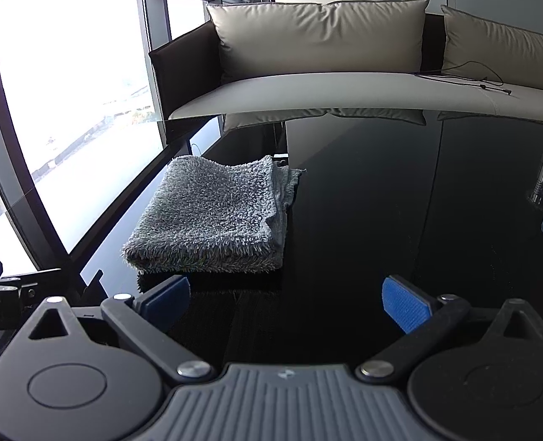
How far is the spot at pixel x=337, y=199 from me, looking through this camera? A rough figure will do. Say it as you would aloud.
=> Two hundred ninety-two millimetres
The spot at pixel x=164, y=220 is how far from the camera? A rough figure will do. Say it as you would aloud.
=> Two hundred forty-five millimetres
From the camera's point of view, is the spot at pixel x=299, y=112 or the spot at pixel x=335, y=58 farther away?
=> The spot at pixel x=335, y=58
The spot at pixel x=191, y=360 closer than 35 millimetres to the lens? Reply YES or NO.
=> NO
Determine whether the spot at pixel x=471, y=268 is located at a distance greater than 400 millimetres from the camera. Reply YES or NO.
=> NO
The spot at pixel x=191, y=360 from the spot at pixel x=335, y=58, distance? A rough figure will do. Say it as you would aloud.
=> One thousand three hundred fifty-two millimetres
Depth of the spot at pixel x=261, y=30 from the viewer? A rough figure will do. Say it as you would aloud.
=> One thousand one hundred forty-two millimetres
